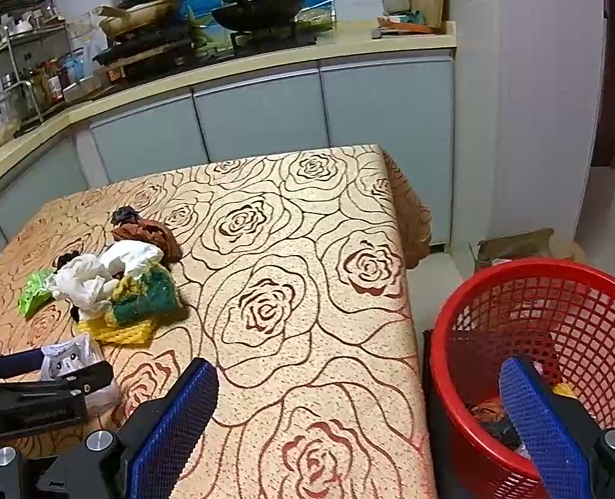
**Question:** Identify the one closer to the camera: the red basket near column 557, row 374 or the kitchen counter near column 251, row 68. Use a full sentence.
**Answer:** Between the kitchen counter near column 251, row 68 and the red basket near column 557, row 374, the nearer to the camera turns out to be the red basket.

**Question:** Is the point at column 545, row 437 in excess of 17 cm from the lens?
**Answer:** no

**Question:** What is the distance between the camera and the point at column 378, row 115? No need to be exact. Use a full sentence.
**Answer:** Measured from the camera, the point at column 378, row 115 is 104 cm away.

**Question:** please estimate depth for the point at column 480, row 388
No need to be exact. Use a full sentence.
**Answer:** From the look of it, the point at column 480, row 388 is 36 cm from the camera.

